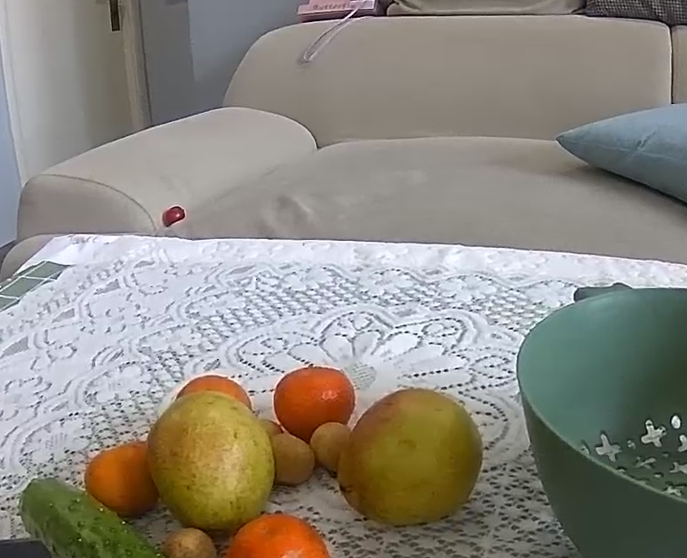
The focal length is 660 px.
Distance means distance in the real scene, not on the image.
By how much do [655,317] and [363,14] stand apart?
133.5 cm

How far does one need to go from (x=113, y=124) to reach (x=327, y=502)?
3.038m

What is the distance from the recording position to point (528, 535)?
0.285 metres

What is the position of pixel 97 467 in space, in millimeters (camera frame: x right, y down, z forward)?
(-128, 90, 315)

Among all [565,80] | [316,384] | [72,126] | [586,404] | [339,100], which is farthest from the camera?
[72,126]

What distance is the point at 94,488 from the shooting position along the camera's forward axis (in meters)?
0.310

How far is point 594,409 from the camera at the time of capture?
0.329 metres

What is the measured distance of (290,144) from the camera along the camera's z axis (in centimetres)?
137.2

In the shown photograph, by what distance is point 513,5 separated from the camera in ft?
4.401

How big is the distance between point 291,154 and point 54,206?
0.511 m

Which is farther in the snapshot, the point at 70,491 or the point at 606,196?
the point at 606,196

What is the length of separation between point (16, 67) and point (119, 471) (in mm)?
2611

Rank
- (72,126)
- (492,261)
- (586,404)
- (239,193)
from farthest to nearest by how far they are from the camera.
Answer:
(72,126), (239,193), (492,261), (586,404)

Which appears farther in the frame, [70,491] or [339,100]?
[339,100]

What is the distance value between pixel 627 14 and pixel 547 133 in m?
0.334

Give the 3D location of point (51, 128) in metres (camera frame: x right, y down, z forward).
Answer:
(-1.260, -0.687, 2.633)

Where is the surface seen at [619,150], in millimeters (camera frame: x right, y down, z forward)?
(358, -184, 830)

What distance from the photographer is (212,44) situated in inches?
69.57

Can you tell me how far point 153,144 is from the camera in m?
1.161

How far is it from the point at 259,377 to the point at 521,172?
1.883 ft

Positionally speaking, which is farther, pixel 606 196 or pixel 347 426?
pixel 606 196

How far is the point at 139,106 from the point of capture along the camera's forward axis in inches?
122.38

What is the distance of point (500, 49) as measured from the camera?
4.336ft
